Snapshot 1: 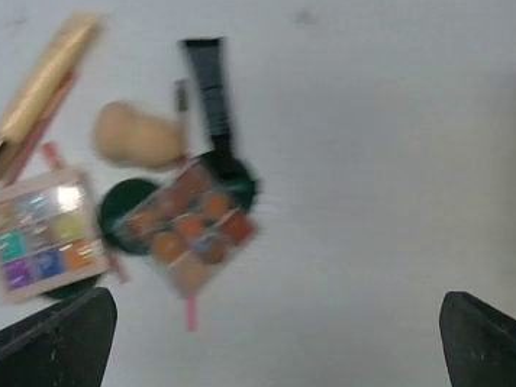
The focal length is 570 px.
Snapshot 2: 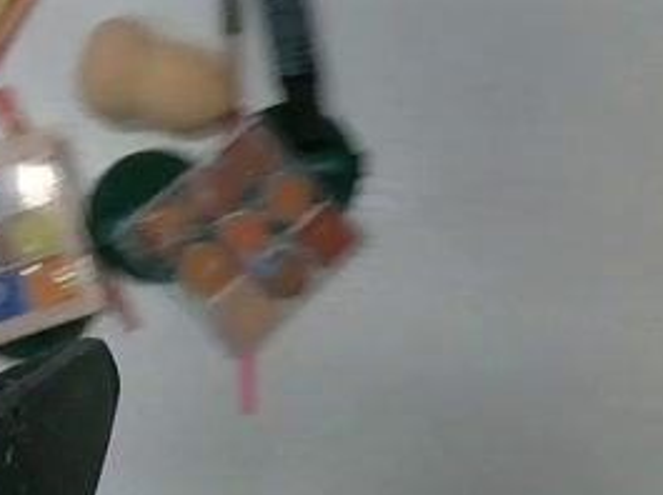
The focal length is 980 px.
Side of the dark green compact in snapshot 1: left.
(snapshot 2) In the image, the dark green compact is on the left.
